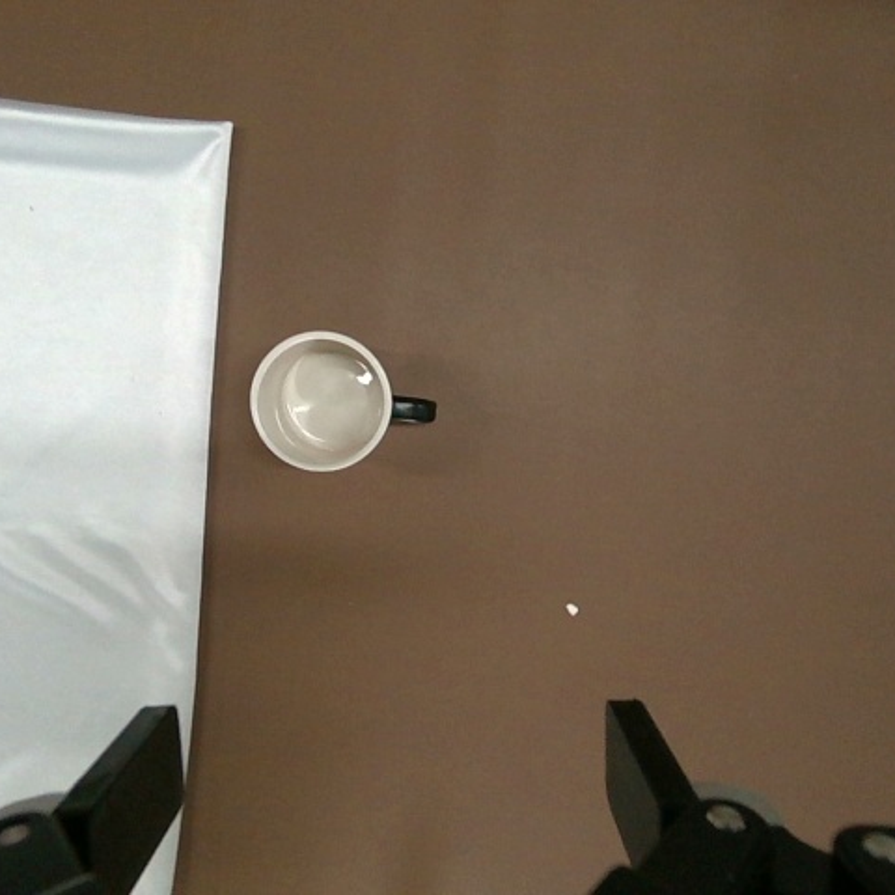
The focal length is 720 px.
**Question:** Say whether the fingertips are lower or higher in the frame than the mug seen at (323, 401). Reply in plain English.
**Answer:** In the frame, the fingertips appear lower than the mug seen at (323, 401).

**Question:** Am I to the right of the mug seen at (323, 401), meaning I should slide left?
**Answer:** Yes

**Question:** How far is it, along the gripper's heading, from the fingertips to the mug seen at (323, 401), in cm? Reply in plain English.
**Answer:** Projected onto the approach axis, the distance from the fingertips to the mug seen at (323, 401) comes to 41 cm.

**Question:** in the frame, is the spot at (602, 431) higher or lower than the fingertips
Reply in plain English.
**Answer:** In the frame, the spot at (602, 431) appears higher than the fingertips.

